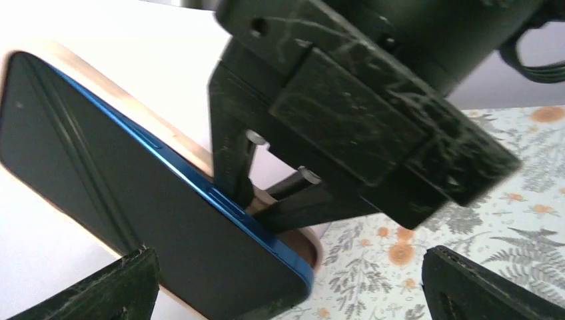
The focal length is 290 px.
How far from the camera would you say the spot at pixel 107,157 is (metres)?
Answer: around 0.117 m
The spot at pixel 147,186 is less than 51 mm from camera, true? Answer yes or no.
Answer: no
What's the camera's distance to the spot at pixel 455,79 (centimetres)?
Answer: around 7.3 cm
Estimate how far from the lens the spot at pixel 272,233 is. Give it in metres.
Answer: around 0.123 m
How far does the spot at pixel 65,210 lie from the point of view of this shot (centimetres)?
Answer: around 14.2 cm
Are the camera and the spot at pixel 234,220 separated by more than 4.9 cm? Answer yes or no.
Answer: yes
